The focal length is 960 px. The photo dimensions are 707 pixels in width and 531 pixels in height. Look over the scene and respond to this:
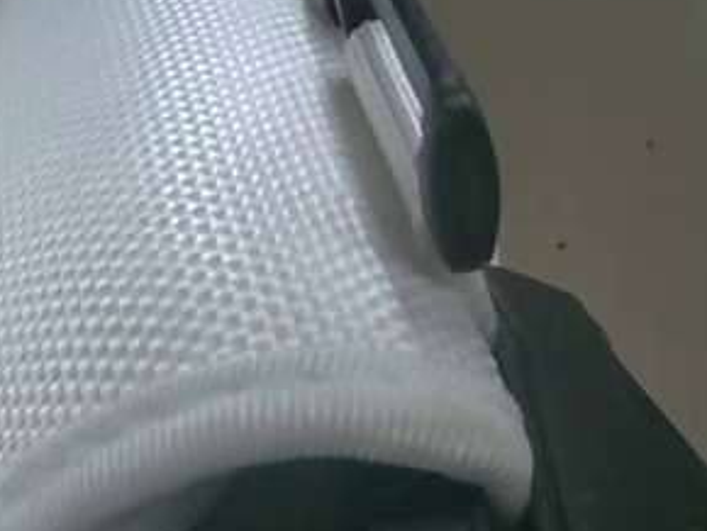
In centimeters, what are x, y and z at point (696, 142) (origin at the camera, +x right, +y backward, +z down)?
(5.0, -13.8, -1.8)

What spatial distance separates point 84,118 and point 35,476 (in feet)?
0.13

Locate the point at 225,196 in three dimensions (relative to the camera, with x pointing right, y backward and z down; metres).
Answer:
(-0.009, -0.072, -0.005)

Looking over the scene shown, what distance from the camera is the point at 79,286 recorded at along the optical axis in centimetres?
7.2

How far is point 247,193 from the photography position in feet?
0.23

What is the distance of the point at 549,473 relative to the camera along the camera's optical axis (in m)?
0.06

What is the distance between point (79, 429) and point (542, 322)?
36 mm

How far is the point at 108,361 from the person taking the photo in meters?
0.07

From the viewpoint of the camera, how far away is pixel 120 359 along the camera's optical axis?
0.211 ft

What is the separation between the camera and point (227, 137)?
78 millimetres

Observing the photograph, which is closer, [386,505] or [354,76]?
[386,505]

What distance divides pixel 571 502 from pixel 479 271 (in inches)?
0.81

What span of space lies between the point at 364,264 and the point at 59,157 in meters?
0.04

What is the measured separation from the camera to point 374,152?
0.08m

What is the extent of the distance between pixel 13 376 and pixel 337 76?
1.45 inches

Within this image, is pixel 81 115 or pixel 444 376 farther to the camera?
pixel 81 115

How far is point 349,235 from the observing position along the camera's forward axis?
68 mm

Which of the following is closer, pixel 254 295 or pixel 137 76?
pixel 254 295

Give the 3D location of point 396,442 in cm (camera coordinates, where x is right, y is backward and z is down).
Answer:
(0.3, -5.8, 1.1)

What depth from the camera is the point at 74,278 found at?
73 mm

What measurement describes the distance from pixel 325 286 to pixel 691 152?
91mm
